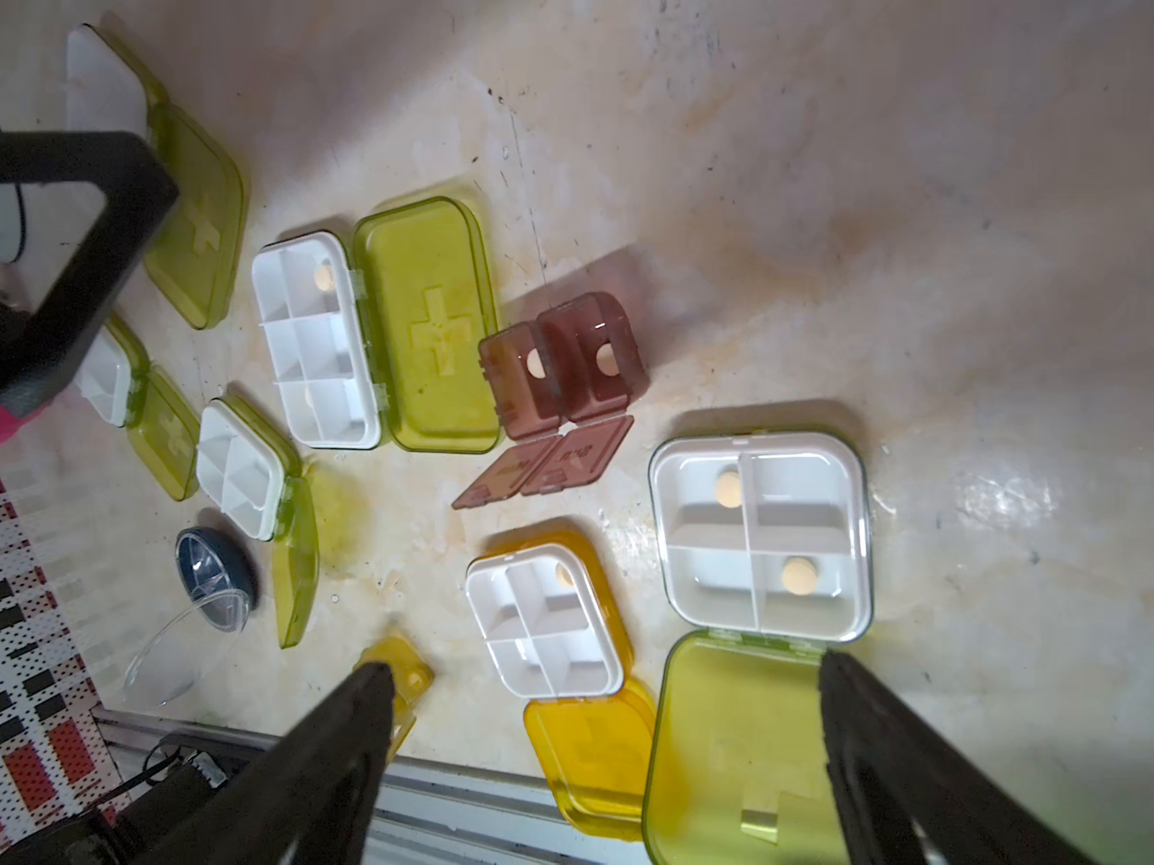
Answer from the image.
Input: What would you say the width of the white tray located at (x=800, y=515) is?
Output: Approximately 2.7 inches
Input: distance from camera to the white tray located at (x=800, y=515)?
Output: Approximately 6.4 inches
